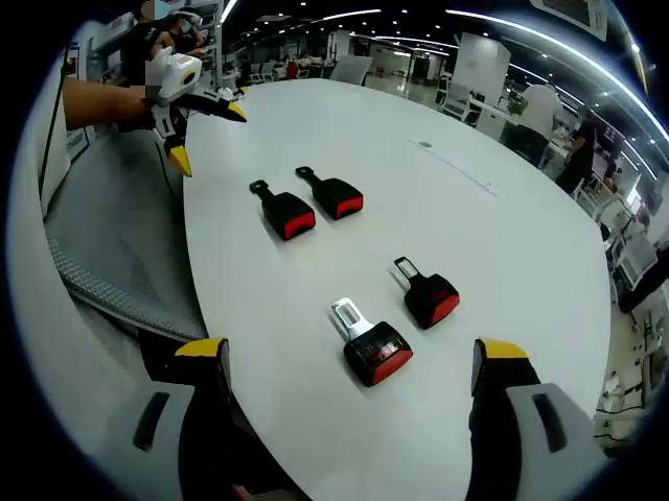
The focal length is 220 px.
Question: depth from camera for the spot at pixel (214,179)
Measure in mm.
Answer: I'd say 372 millimeters.

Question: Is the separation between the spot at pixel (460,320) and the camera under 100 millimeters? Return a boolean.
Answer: False

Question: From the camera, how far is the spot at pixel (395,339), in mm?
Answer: Around 182 millimeters.

